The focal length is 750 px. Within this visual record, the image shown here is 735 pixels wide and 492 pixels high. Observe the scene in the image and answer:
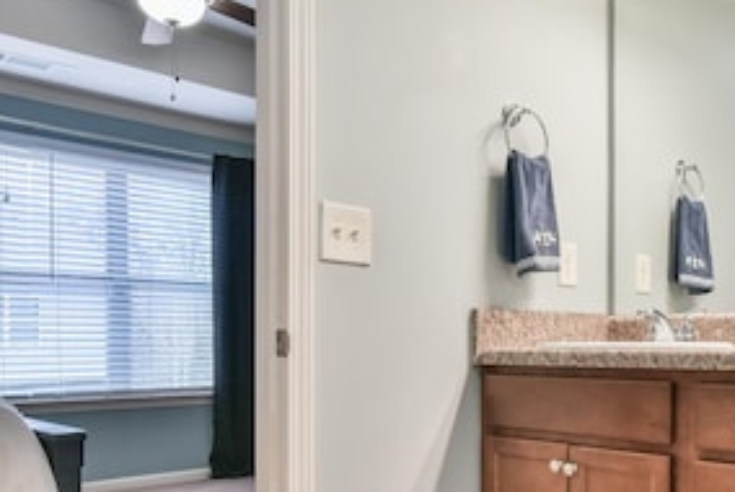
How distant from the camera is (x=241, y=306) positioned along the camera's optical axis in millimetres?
5271

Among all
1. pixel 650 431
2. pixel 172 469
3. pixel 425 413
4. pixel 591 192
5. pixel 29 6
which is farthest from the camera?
pixel 172 469

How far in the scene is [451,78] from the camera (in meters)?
1.84

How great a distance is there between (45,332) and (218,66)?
1814mm

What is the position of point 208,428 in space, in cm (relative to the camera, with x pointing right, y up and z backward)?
(-101, -123, -523)

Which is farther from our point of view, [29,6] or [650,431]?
[29,6]

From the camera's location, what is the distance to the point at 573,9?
84.6 inches

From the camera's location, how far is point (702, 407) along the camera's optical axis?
1.29 m

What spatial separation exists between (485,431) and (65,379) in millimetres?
3624

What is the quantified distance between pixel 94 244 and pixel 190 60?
4.08 ft

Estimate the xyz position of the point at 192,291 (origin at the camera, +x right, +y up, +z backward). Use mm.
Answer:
(-1088, -330, -5336)

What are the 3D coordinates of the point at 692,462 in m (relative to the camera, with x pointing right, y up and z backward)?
(0.61, -0.40, -1.30)

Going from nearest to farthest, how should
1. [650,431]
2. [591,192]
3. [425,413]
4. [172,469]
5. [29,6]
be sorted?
[650,431]
[425,413]
[591,192]
[29,6]
[172,469]

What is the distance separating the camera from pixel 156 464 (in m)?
5.01

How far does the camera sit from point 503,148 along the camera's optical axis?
1.93 m

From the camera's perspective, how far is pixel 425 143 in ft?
5.82

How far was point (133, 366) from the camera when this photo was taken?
504 centimetres

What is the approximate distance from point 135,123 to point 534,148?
12.2ft

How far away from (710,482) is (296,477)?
2.61 feet

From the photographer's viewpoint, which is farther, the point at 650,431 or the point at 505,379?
the point at 505,379

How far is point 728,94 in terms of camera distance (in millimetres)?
1994

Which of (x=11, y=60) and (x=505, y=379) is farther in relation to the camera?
(x=11, y=60)

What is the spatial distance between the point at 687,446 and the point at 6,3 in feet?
12.8
